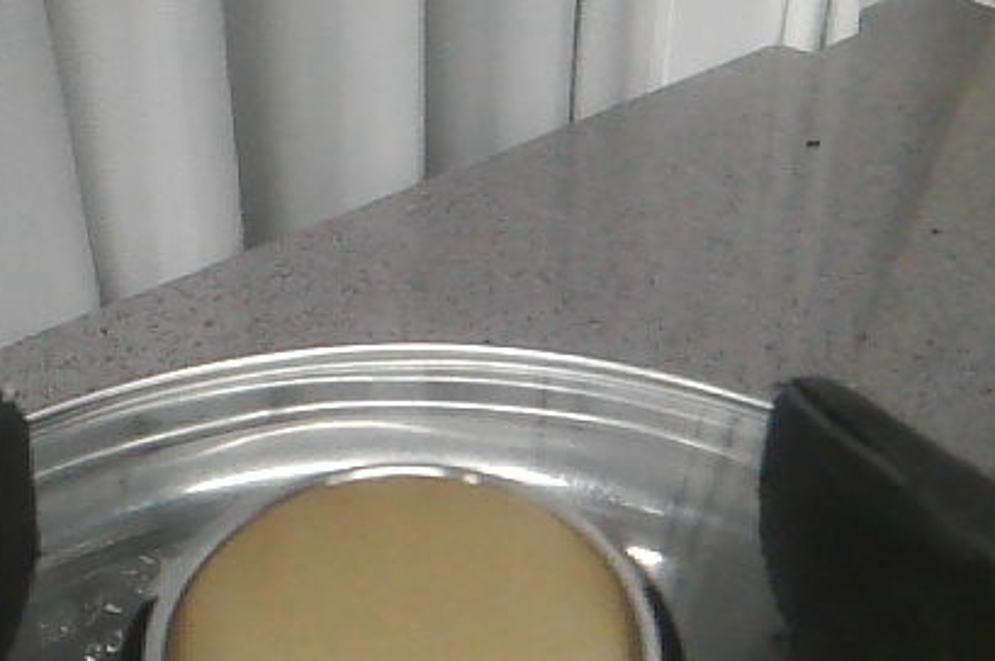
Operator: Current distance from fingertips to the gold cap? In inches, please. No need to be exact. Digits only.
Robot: 1
